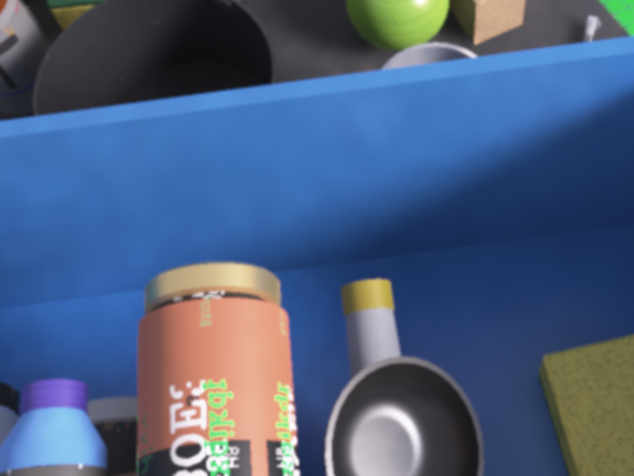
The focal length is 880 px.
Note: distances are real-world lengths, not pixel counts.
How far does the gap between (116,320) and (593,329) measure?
334mm

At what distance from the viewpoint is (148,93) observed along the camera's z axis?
0.72 metres

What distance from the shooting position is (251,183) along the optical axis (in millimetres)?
515

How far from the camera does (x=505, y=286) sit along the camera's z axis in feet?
2.00

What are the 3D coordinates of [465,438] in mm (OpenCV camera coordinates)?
(78, 105, 462)

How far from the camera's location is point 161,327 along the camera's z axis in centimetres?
40.7

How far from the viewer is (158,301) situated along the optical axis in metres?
0.42

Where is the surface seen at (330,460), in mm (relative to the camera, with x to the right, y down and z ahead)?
(7, 103, 416)

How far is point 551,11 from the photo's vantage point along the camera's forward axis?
0.71 meters

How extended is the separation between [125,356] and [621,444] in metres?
0.34

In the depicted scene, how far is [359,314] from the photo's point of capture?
51.2 cm

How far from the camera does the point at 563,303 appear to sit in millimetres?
600

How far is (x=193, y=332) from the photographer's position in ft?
1.31

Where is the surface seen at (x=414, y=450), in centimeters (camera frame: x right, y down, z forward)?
(5.2, 11.2, 46.6)
